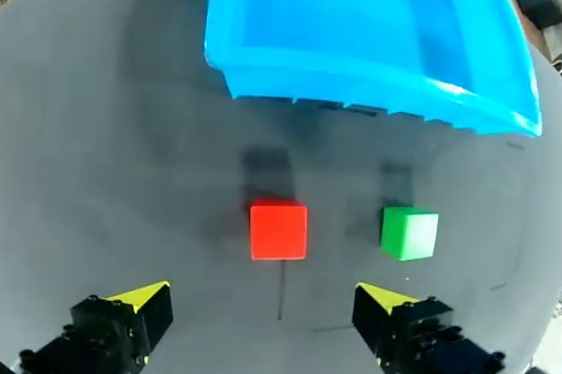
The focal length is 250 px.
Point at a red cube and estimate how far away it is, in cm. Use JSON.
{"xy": [277, 231], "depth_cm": 13.1}
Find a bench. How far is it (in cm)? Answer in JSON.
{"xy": [83, 141], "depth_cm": 14.8}
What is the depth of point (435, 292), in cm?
17.2
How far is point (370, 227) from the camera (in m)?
0.163
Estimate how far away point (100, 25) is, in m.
0.139
